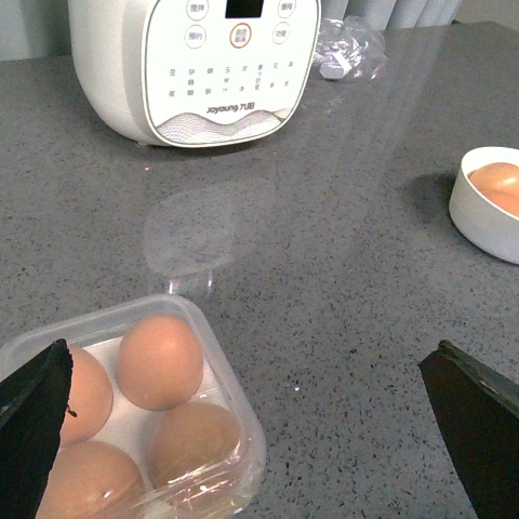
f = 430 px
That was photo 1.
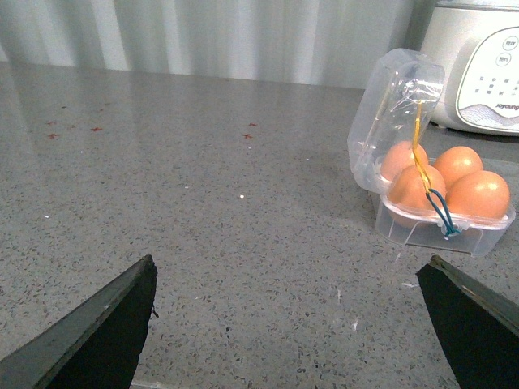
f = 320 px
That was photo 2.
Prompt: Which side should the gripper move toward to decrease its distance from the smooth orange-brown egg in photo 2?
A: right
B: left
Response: A

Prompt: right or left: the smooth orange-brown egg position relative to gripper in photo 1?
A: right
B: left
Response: B

